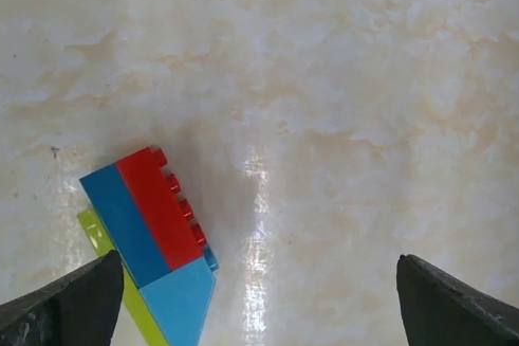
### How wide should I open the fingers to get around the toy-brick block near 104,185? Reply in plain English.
The estimated width of the toy-brick block near 104,185 is 0.019 metres.

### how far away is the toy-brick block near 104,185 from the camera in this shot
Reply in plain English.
The camera sees the toy-brick block near 104,185 at a depth of 0.230 metres.

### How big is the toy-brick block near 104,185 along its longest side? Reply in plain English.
The overall length of the toy-brick block near 104,185 works out to 0.063 metres.

